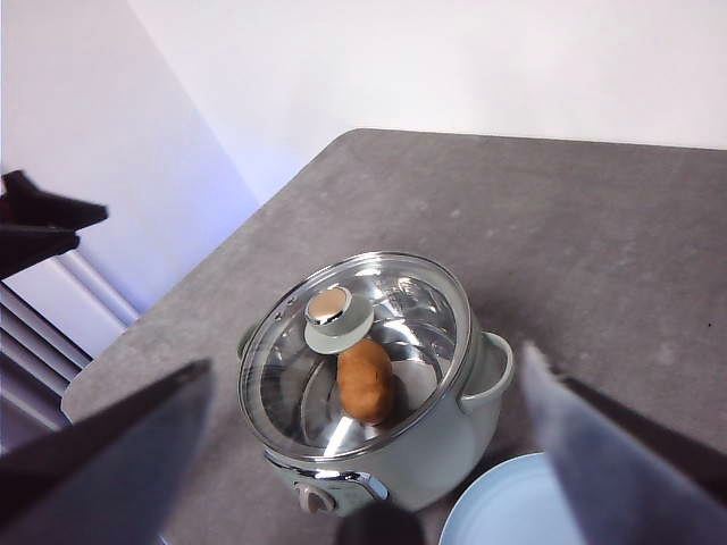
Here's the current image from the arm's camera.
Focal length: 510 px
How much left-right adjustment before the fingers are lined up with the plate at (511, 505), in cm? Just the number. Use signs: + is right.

12.5

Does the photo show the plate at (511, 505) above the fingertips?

no

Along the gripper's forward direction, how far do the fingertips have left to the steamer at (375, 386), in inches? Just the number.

12.0

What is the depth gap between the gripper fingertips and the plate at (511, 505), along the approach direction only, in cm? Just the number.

23.8

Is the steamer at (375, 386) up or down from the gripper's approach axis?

down

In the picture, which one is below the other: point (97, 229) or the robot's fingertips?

the robot's fingertips

